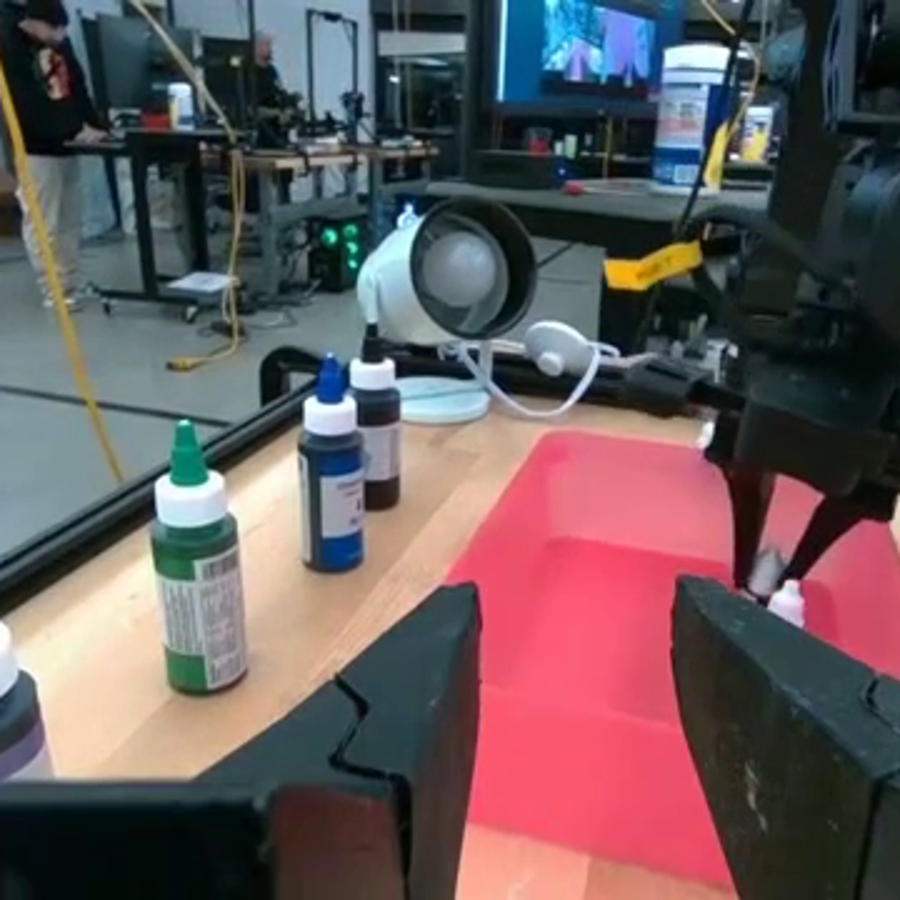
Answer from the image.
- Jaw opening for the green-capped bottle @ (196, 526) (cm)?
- 3.2 cm
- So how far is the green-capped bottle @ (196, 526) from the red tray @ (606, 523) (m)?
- 0.242 m
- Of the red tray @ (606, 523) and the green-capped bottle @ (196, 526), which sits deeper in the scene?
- The red tray
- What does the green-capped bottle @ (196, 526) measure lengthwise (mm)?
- 118 mm
